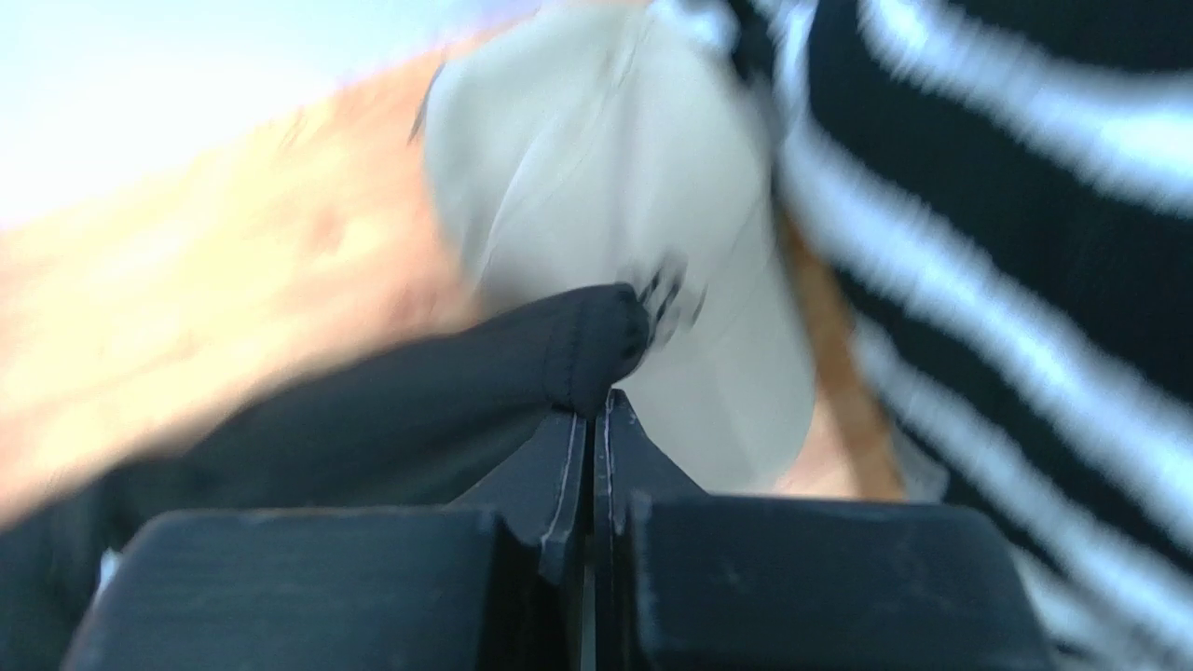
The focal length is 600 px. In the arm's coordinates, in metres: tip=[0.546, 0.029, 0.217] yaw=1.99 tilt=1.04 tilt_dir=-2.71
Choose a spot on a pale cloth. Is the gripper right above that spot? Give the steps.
Pale cloth: pixel (616, 181)
Going straight down, the gripper lands at: (599, 417)
Error right in the image ≈ 0.010 m
Error up in the image ≈ 0.109 m
Image right, in the arm's axes = (cos(yaw), sin(yaw)) = (cos(1.99), sin(1.99)) = (-0.407, 0.913)
Image up, in the arm's axes = (-sin(yaw), cos(yaw)) = (-0.913, -0.407)
Move = error right * image right + error up * image up = 0.010 * (-0.407, 0.913) + 0.109 * (-0.913, -0.407) = (-0.104, -0.035) m
Target = tip + move = (0.546, 0.029) + (-0.104, -0.035) = (0.442, -0.006) m
Distance to move = sqrt((-0.104)^2 + (-0.035)^2) = 0.110 m
Lined up (within 0.02 m)? 0.110 >= 0.02, so no
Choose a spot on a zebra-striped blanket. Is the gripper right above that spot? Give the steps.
Zebra-striped blanket: pixel (1008, 210)
Going straight down, the gripper lands at: (599, 417)
Error right in the image ≈ 0.145 m
Error up in the image ≈ 0.068 m
Image right, in the arm's axes = (cos(yaw), sin(yaw)) = (cos(1.99), sin(1.99)) = (-0.407, 0.913)
Image up, in the arm's axes = (-sin(yaw), cos(yaw)) = (-0.913, -0.407)
Move = error right * image right + error up * image up = 0.145 * (-0.407, 0.913) + 0.068 * (-0.913, -0.407) = (-0.121, 0.105) m
Target = tip + move = (0.546, 0.029) + (-0.121, 0.105) = (0.425, 0.134) m
Distance to move = sqrt((-0.121)^2 + 0.105^2) = 0.160 m
Lined up (within 0.02 m)? 0.160 >= 0.02, so no
